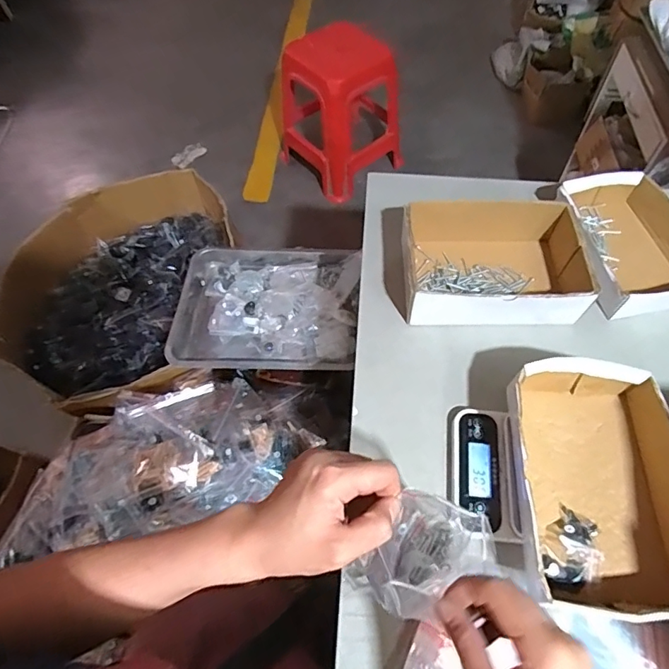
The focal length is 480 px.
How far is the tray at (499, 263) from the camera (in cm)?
71.4
